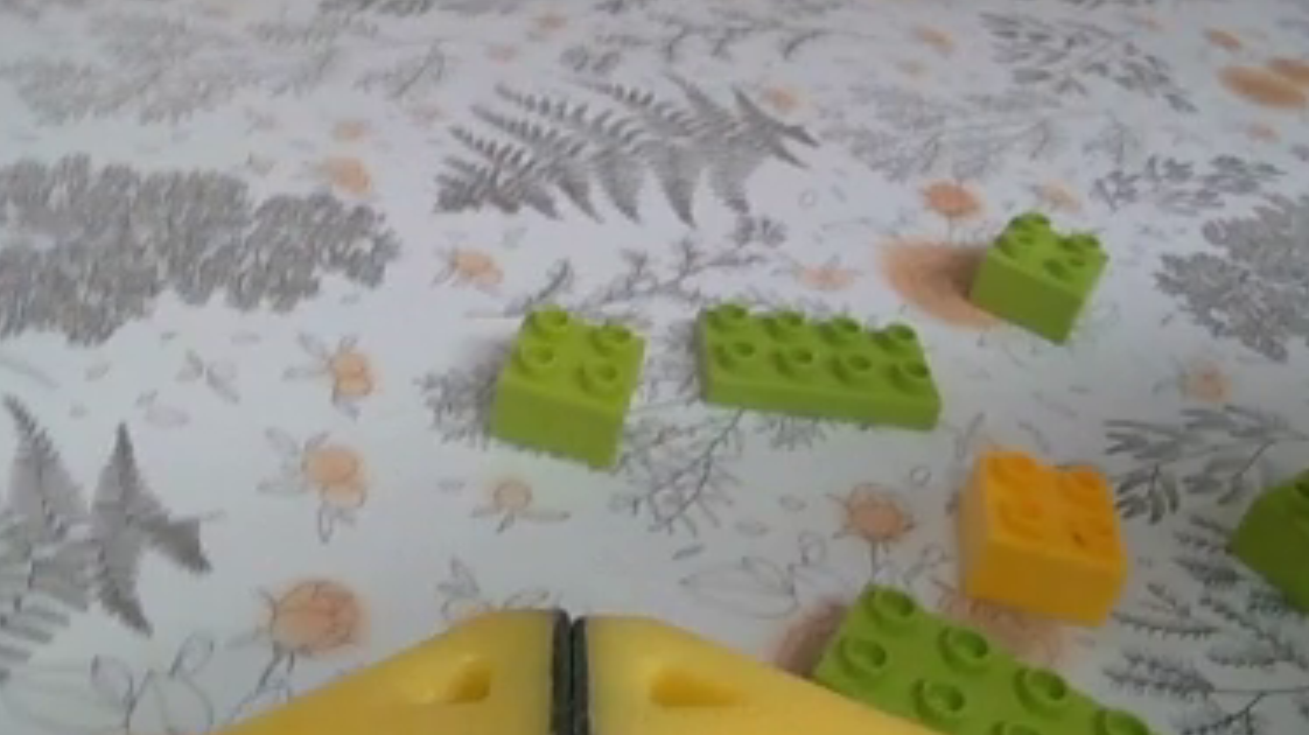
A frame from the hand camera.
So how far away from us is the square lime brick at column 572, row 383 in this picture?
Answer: 32.9 cm
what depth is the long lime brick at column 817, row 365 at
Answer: 36.0 cm
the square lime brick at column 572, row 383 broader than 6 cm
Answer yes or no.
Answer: No
